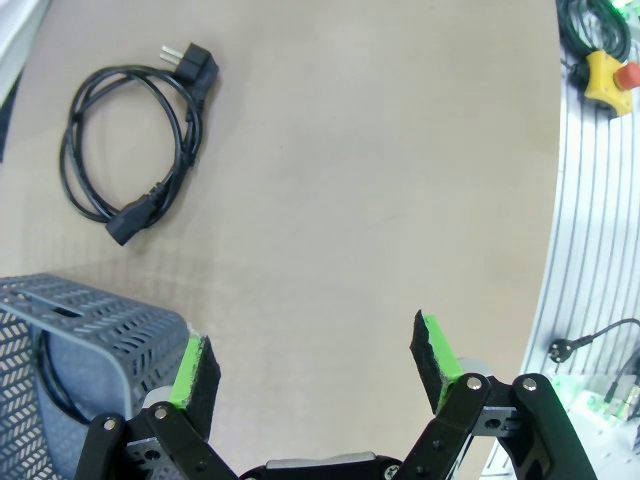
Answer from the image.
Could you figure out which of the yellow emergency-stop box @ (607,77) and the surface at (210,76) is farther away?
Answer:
yellow emergency-stop box @ (607,77)
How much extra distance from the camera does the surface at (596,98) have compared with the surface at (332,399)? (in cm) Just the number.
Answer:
7.9
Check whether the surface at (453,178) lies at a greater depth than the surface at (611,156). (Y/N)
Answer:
N
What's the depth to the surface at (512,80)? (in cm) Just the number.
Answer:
28.1
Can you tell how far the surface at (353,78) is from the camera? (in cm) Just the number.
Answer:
28.6
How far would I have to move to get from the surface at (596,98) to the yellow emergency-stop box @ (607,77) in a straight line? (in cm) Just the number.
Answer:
3.9
